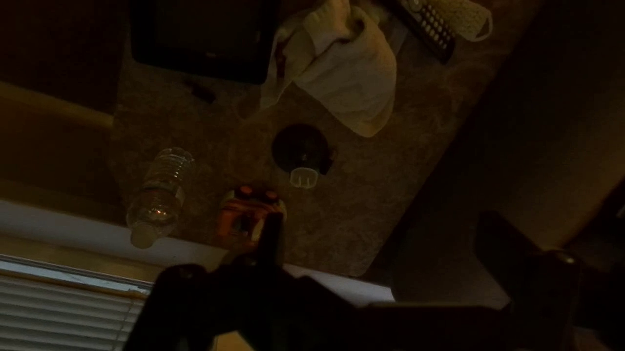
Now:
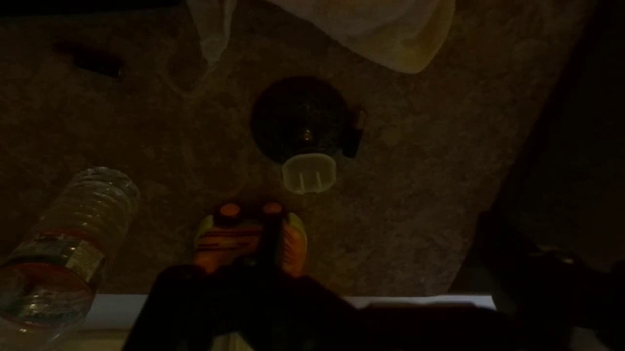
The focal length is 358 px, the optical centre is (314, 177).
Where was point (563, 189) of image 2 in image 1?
[432, 217]
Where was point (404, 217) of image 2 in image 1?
[346, 217]
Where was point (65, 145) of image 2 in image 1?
[163, 131]
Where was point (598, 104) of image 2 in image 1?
[454, 174]
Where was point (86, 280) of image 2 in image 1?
[180, 206]
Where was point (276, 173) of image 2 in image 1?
[278, 174]
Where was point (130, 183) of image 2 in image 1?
[192, 161]
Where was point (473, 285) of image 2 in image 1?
[381, 274]
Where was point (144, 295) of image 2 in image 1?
[165, 236]
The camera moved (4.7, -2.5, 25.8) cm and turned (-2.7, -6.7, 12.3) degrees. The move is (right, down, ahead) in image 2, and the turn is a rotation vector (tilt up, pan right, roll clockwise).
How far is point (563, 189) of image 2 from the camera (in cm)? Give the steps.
In image 1: (432, 217)
Lens distortion: small
Without the rotation = (432, 217) rotated by (2.7, 6.7, -12.3) degrees = (484, 170)
Disparity in x = 484 - 563 = -79 px
Pixels from centre = 484 - 314 = 170 px
Depth = (focal length × move right - pixels from centre × move ahead) / disparity = (358 × 4.7 - 170 × 25.8) / (-79) = (1682.6 - 4386) / (-79) = -2703.4 / (-79) = 34.2 cm
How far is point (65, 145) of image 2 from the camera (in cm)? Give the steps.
In image 1: (163, 131)
Lens distortion: small
Without the rotation = (163, 131) rotated by (2.7, 6.7, -12.3) degrees = (202, 144)
Disparity in x = 202 - 65 = 137 px
Pixels from centre = 202 - 314 = -112 px
Depth = (focal length × move right - pixels from centre × move ahead) / disparity = (358 × 4.7 - (-112) × 25.8) / 137 = (1682.6 - (-2889.6)) / 137 = 4572.2 / 137 = 33.4 cm
